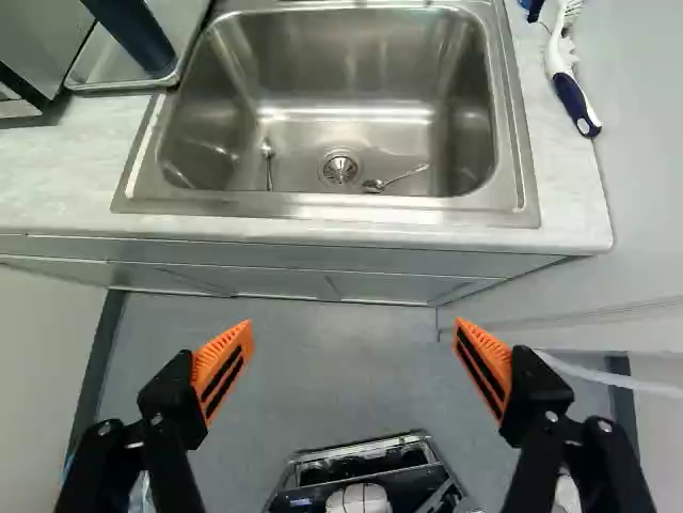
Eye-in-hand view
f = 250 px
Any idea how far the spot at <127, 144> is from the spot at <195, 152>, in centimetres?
They're about 10 centimetres apart.

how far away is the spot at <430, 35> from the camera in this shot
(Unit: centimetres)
Roughly 51 centimetres from the viewpoint.

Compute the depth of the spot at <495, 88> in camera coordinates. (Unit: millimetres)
The depth is 406 millimetres.

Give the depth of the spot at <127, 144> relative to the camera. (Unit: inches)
Roughly 17 inches from the viewpoint.

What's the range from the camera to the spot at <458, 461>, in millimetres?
1027 millimetres.

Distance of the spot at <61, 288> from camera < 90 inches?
Yes

